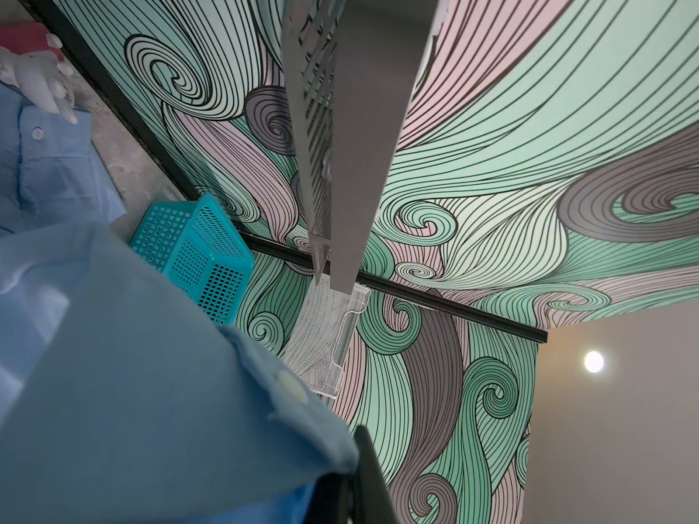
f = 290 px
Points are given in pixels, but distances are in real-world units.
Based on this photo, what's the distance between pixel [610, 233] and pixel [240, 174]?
Approximately 60.7cm
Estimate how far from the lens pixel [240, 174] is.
Approximately 57.2cm
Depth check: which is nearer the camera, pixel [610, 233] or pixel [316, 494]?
Pixel [316, 494]
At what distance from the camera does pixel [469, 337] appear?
Approximately 82.2cm
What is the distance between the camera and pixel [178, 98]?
Approximately 42.9cm
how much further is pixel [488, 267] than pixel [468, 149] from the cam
Approximately 24.7cm
